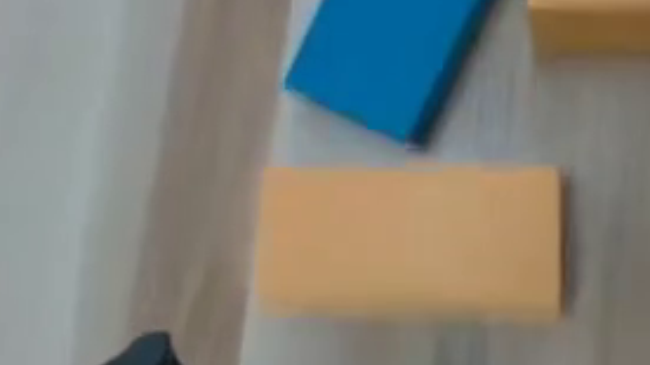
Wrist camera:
<question>camera distance: the small orange block at column 413, row 239 less than the spot at column 133, row 208?</question>
<answer>yes</answer>
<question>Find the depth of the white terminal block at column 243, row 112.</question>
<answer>can't see any white terminal block</answer>
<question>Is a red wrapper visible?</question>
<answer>no</answer>
